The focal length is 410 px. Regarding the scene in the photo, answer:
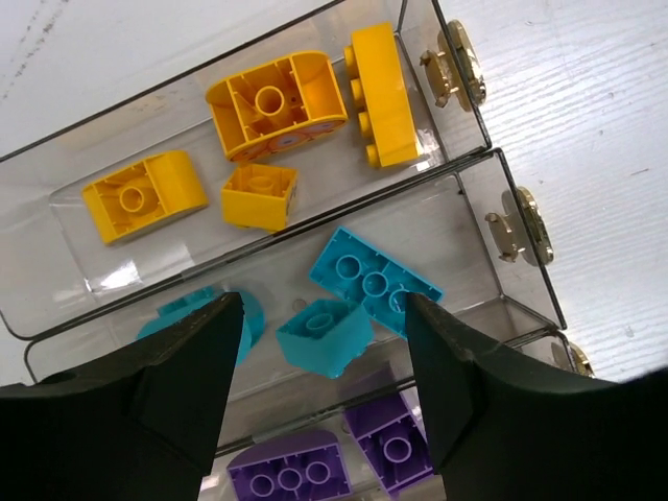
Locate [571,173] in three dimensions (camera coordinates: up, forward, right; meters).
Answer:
(0.045, 0.220, 0.128)

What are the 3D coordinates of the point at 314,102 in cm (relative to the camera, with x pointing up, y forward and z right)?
(7.2, 19.0, -1.0)

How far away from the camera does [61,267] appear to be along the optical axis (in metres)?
0.241

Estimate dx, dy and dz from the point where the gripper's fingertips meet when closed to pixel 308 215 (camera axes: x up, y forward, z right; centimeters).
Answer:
(3.9, 8.0, -1.0)

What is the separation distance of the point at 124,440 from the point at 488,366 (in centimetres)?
6.7

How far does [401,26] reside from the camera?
205mm

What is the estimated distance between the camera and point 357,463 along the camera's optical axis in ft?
0.802

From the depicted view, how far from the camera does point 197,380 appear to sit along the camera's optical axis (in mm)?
102

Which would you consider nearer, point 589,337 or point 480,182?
point 480,182

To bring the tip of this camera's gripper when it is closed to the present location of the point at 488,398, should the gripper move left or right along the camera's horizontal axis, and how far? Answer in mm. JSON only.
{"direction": "right", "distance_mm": 31}

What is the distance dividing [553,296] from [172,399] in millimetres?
145

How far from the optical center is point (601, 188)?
0.723 feet

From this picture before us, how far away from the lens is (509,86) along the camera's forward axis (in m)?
0.217

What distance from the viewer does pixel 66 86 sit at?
230mm

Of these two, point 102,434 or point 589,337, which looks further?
point 589,337

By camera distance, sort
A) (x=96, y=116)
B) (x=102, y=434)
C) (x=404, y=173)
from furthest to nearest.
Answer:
(x=404, y=173)
(x=96, y=116)
(x=102, y=434)

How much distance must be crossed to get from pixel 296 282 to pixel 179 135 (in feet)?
0.348

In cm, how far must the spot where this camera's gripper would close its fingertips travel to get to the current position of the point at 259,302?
9.6

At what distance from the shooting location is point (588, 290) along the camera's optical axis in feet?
0.744

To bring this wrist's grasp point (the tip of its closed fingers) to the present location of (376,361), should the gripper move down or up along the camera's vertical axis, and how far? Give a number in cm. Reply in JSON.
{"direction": "down", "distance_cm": 4.3}

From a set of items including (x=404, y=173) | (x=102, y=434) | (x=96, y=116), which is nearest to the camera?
(x=102, y=434)

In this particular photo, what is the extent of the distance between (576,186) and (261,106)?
172 millimetres

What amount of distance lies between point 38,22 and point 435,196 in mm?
242

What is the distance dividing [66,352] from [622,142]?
343 mm

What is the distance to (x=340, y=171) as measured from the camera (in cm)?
22.6

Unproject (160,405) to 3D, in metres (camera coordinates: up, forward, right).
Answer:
(-0.030, 0.082, -0.036)

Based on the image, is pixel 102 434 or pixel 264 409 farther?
pixel 264 409
